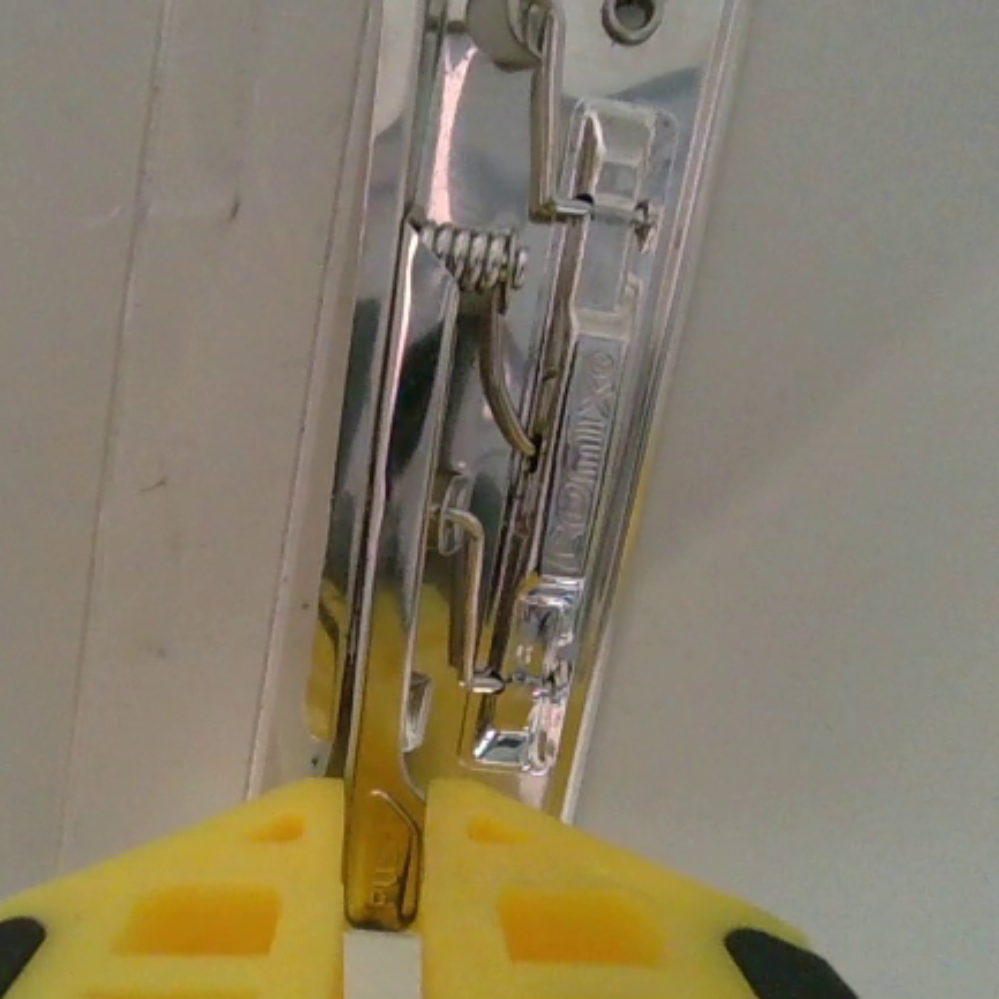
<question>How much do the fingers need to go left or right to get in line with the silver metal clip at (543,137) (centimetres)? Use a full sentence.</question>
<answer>To line the gripper up with the silver metal clip at (543,137), it needs to move 1.4 centimetres right.</answer>
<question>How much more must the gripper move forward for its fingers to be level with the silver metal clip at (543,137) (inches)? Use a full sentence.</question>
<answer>Projected onto the approach axis, the distance from the fingertips to the silver metal clip at (543,137) comes to 0.8 inches.</answer>
